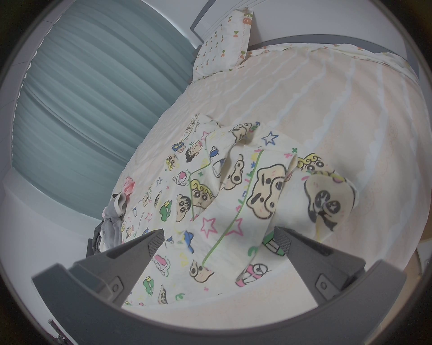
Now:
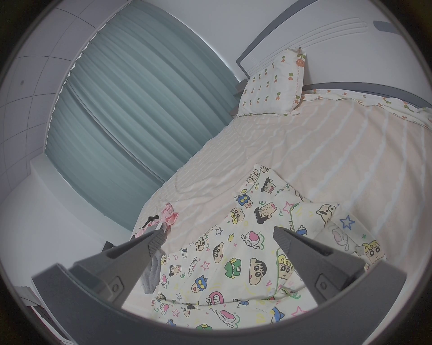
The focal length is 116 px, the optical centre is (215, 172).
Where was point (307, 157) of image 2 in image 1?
[238, 96]
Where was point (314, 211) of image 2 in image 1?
[227, 130]
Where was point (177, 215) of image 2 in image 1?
[134, 184]
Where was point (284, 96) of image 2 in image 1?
[229, 53]
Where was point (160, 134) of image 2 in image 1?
[117, 112]
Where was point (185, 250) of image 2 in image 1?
[135, 208]
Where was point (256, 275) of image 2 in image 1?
[181, 210]
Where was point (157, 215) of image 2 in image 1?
[120, 192]
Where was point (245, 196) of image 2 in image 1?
[180, 143]
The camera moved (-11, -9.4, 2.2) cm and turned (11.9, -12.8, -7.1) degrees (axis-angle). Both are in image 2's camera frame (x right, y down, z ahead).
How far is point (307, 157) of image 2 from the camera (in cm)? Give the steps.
Match in image 1: (238, 96)
Lens distortion: too large to triangulate
Estimated depth ≈ 27.5 cm
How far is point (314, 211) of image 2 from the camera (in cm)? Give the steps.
Match in image 1: (227, 130)
Lens distortion: too large to triangulate
Estimated depth ≈ 16.3 cm
